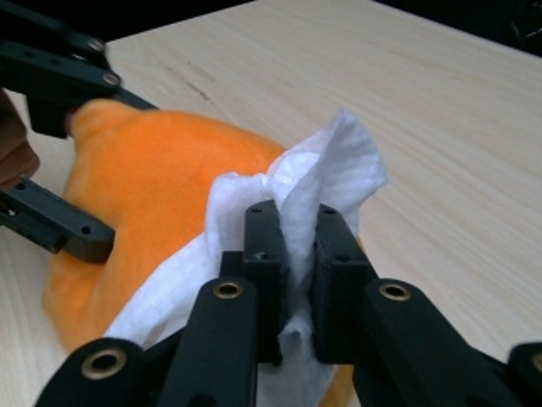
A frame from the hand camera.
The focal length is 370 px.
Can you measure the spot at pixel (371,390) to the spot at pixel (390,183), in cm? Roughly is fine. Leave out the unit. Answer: 23
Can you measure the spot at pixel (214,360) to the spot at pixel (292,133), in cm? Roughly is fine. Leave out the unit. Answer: 29
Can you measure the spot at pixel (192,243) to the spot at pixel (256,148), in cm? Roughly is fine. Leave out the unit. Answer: 4
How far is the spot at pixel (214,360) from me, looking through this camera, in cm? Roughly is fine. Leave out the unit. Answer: 5
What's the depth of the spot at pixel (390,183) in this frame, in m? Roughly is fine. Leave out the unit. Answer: 0.28
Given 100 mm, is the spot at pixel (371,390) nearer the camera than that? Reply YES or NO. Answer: YES
